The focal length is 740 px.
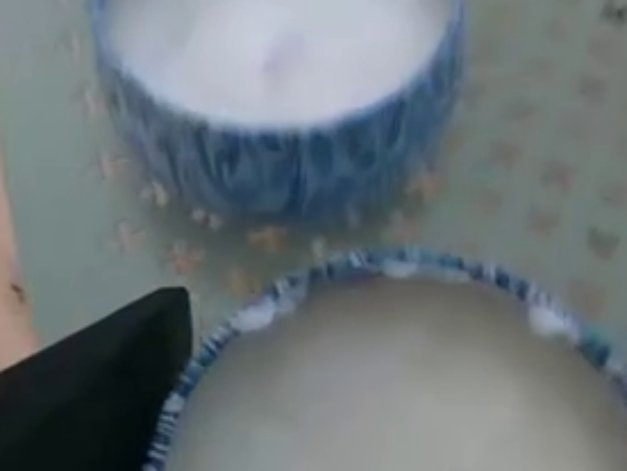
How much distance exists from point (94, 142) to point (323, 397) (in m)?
0.086

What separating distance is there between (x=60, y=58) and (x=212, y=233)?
53 mm

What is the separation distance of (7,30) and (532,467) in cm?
13.7

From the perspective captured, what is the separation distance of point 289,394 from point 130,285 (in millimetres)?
61

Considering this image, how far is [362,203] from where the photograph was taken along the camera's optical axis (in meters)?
0.135

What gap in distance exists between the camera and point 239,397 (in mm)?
79

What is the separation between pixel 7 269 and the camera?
302 millimetres

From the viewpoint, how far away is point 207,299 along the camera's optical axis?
130 mm

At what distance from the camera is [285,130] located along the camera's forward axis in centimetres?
11.0

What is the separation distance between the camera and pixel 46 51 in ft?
0.508

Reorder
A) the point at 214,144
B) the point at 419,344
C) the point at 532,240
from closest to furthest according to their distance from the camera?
1. the point at 419,344
2. the point at 214,144
3. the point at 532,240

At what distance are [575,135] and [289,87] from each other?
6.1cm

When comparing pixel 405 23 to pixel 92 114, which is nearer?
pixel 405 23

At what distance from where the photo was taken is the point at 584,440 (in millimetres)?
72

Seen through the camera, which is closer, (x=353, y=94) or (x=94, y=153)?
(x=353, y=94)

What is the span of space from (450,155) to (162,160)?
0.055m

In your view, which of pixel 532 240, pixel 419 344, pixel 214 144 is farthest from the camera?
pixel 532 240

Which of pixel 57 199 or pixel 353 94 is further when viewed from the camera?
pixel 57 199

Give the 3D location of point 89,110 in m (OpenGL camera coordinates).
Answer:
(-0.044, 0.025, -0.149)

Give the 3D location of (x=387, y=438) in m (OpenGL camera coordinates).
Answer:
(0.008, -0.021, -0.078)

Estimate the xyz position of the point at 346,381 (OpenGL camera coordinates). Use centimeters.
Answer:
(0.4, -1.5, -7.9)

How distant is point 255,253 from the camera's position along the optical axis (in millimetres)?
134

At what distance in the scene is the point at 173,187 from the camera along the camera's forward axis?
0.128m
